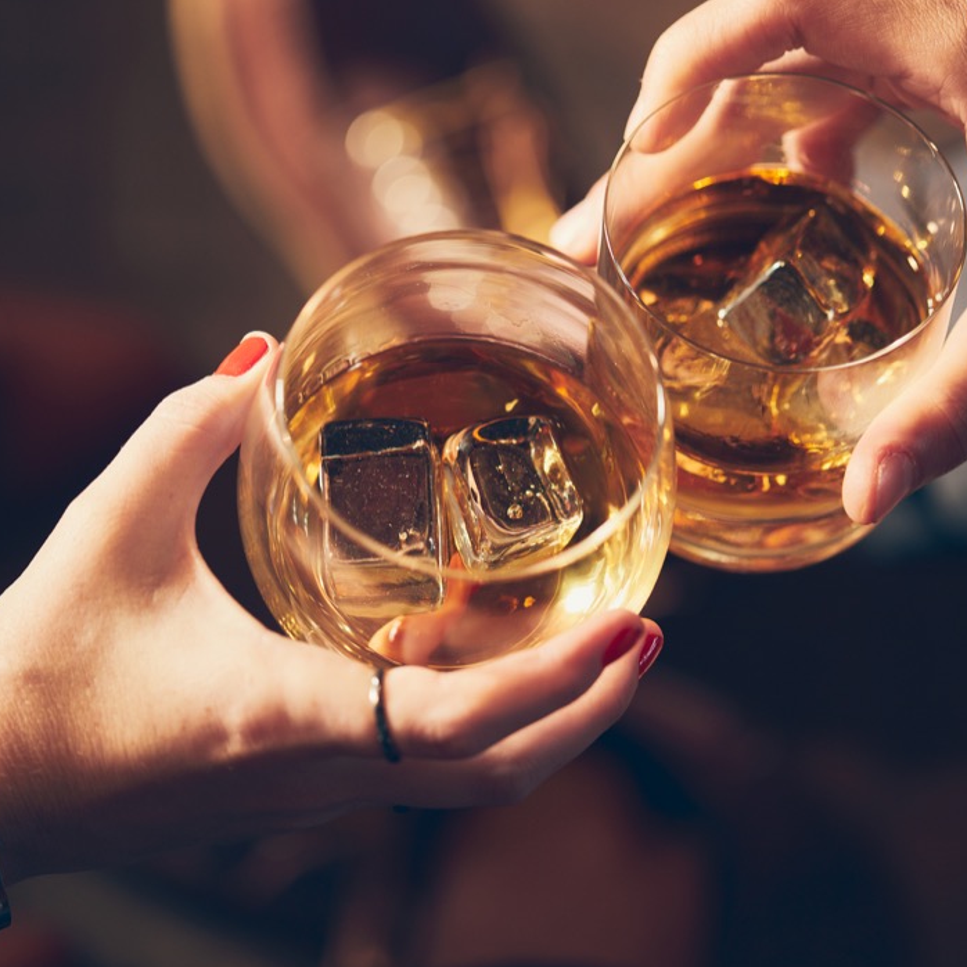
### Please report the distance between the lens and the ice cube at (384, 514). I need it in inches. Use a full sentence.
The camera is separated from the ice cube at (384, 514) by 13.3 in.

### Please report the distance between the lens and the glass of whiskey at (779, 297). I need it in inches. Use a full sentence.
The camera is separated from the glass of whiskey at (779, 297) by 14.5 in.

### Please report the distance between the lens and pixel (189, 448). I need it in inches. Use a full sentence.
The camera is separated from pixel (189, 448) by 14.1 in.

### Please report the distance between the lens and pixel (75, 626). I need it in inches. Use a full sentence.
The camera is separated from pixel (75, 626) by 14.0 in.

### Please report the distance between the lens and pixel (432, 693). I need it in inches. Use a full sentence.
The camera is separated from pixel (432, 693) by 12.6 in.

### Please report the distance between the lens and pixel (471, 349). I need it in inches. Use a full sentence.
The camera is separated from pixel (471, 349) by 14.7 in.

